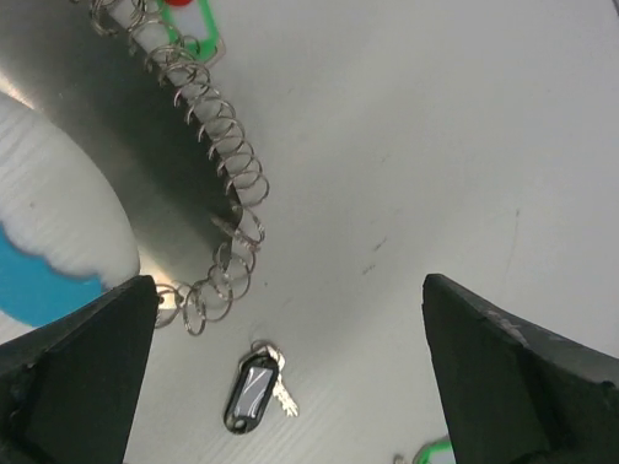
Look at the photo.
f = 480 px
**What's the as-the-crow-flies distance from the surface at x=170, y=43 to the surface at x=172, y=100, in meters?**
0.025 metres.

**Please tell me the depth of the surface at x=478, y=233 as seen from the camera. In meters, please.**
0.319 metres.

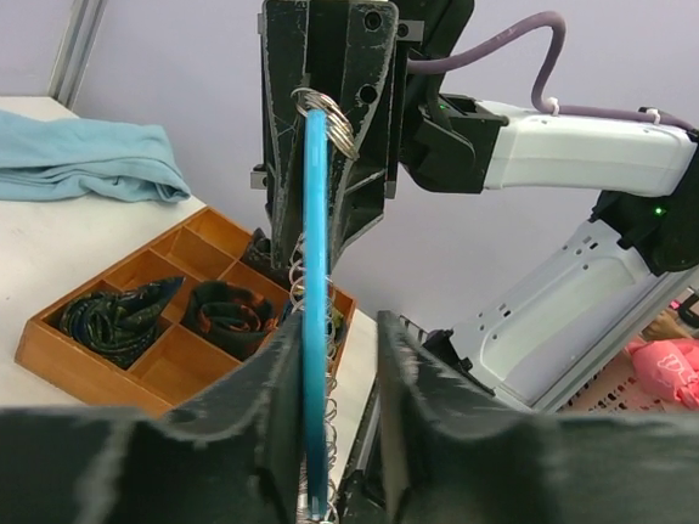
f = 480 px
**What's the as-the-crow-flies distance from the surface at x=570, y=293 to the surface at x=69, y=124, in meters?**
0.656 metres.

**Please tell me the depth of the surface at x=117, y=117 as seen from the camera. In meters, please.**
0.842 metres.

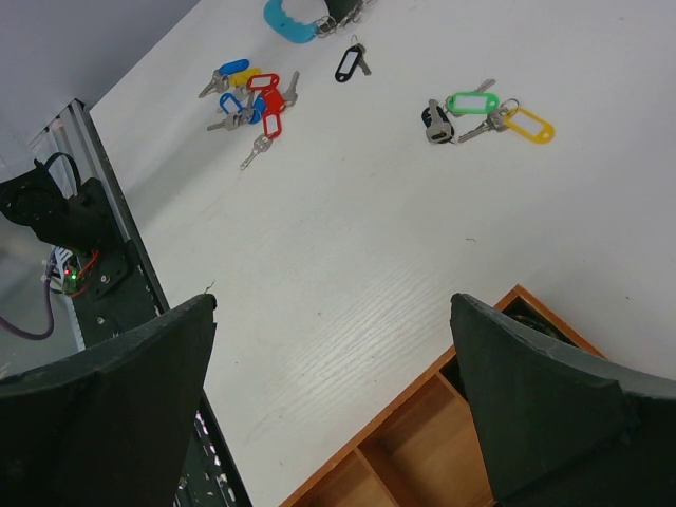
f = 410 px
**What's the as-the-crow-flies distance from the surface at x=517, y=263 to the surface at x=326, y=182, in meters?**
0.212 metres.

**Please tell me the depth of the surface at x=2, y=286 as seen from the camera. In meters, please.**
0.633 metres.

